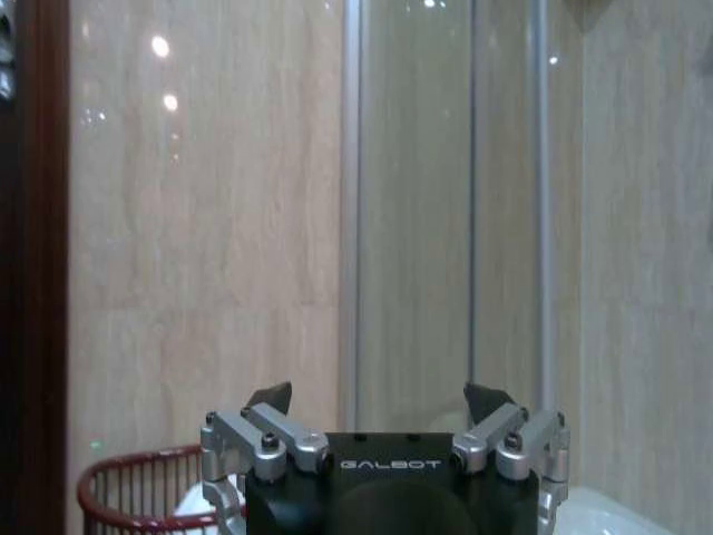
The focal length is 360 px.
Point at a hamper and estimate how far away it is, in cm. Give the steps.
Location: (139, 490)
Edge pixels: (79, 505), (188, 488)
Size in pixels = √((188 - 79)² + (505 - 488)²) = 110 px
True size ≈ 18.1 cm
Distance = focal length · true size / size in pixels = 360 · 18.1 / 110 = 59.2 cm
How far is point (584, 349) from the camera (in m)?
1.097
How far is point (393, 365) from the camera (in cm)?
81.1
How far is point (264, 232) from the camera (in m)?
0.711
